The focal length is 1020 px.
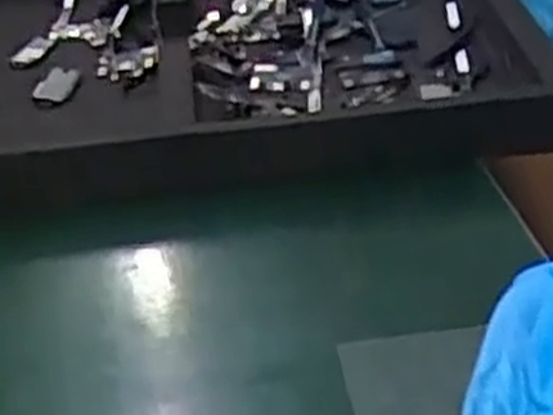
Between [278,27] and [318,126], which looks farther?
[278,27]

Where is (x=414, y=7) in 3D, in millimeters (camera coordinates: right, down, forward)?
(92, -134, 688)

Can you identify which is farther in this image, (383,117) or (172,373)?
(383,117)

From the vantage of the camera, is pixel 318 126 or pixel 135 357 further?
pixel 318 126

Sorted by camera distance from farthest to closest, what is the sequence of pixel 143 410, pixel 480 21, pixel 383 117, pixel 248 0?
pixel 248 0, pixel 480 21, pixel 383 117, pixel 143 410

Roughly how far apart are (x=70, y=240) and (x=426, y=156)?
0.631 feet

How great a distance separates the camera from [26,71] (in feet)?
2.198

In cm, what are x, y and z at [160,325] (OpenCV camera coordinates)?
(-5.4, 5.4, 46.7)

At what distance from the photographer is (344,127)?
532 millimetres

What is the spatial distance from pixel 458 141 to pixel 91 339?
0.218 m

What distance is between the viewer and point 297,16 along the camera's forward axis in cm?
68.0

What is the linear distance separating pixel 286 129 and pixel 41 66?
0.220 meters

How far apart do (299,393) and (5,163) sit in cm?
21.4

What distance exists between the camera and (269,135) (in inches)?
21.09

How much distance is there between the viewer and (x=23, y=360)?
1.452ft

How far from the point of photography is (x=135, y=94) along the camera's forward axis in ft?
2.050

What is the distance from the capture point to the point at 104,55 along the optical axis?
67.6cm

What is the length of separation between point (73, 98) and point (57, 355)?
0.225 m

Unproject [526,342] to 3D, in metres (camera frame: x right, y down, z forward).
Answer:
(0.079, 0.043, 0.325)

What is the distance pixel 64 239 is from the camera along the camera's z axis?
1.753ft

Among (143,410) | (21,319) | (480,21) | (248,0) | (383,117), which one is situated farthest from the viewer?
(248,0)

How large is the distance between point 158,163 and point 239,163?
4.3 centimetres

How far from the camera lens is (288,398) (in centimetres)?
41.6
